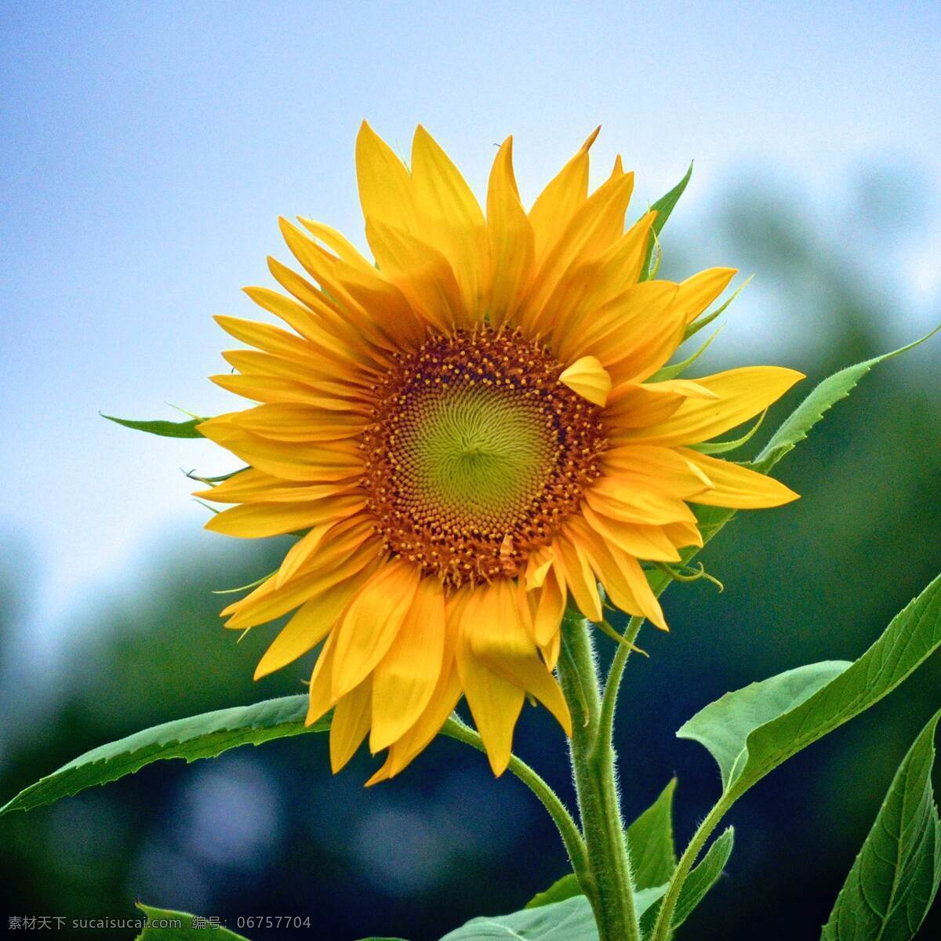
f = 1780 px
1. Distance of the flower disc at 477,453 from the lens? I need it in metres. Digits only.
0.47
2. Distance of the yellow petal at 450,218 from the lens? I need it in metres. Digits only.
0.43
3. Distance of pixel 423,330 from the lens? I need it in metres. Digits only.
0.46
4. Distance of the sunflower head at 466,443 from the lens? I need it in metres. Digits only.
0.47
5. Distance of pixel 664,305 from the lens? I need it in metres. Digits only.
0.42
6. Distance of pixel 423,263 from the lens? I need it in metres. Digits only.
0.43
